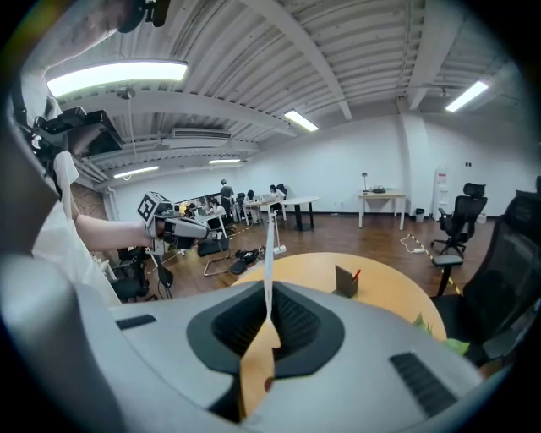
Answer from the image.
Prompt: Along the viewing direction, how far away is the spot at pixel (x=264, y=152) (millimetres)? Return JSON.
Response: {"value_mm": 4719}

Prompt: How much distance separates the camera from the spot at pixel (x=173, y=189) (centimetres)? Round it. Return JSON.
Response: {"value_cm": 419}

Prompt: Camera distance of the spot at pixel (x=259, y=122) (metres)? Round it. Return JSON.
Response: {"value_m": 2.50}

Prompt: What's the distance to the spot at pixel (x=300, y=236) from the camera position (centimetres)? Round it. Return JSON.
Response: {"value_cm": 287}

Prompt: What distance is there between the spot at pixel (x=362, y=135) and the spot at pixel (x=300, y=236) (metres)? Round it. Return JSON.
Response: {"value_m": 3.08}

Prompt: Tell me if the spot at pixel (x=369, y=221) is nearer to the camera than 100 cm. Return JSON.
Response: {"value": false}

